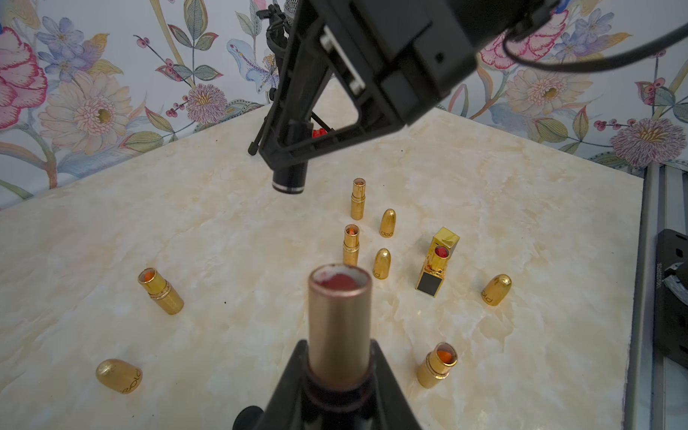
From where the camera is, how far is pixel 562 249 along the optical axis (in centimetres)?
34.4

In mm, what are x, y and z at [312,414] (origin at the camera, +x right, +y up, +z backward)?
(-8, -48, -65)

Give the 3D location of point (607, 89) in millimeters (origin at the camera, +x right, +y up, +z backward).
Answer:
(490, 219, -479)

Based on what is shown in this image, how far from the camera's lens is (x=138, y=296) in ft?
0.92

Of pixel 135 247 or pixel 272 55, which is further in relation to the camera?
pixel 272 55

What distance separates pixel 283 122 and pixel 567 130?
66.0 cm

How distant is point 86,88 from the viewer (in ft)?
1.31

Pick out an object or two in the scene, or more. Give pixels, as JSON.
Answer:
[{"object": "tube", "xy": [338, 312]}, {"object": "cap", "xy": [289, 182]}]

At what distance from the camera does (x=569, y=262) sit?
1.080ft

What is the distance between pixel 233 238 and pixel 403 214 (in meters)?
0.24

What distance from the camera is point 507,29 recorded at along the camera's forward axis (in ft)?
0.32

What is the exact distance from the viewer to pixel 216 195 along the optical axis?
397mm

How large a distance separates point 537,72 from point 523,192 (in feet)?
0.95

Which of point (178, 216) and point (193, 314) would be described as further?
point (178, 216)

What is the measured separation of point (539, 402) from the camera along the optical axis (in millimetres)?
229

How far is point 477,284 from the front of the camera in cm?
30.4

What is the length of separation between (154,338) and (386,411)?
0.28m

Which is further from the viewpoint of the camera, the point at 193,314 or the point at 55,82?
the point at 55,82
